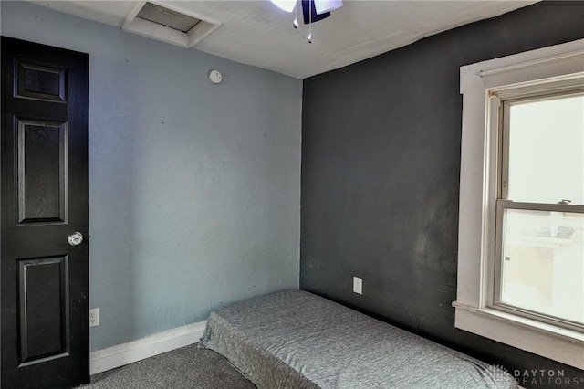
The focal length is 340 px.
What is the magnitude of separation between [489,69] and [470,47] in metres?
0.21

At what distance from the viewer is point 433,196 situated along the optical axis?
2186 mm

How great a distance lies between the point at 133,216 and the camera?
7.47 feet

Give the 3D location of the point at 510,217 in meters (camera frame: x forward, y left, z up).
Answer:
(1.90, -1.22, -0.13)

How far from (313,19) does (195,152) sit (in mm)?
1239

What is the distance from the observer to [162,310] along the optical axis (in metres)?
2.42

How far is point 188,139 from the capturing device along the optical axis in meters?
2.49

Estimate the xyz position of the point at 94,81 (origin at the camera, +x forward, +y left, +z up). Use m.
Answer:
(2.11, 1.22, 0.70)

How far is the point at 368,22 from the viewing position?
6.57ft

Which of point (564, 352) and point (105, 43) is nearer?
point (564, 352)

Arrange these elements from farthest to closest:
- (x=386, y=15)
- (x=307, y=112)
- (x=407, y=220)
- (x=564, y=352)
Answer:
(x=307, y=112)
(x=407, y=220)
(x=386, y=15)
(x=564, y=352)

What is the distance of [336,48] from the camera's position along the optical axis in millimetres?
2402

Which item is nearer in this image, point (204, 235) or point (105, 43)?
point (105, 43)

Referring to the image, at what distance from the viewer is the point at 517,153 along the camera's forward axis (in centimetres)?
188

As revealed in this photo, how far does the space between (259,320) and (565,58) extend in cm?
230

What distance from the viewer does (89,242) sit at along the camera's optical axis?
2.11m

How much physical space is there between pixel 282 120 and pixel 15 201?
197cm

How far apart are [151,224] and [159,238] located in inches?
4.6

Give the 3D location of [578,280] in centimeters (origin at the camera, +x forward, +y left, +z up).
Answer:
(170, -142, -43)

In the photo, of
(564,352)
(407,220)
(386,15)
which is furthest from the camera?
(407,220)

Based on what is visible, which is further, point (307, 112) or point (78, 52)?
point (307, 112)

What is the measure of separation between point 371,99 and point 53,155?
209 cm

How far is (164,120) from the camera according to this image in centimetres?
238
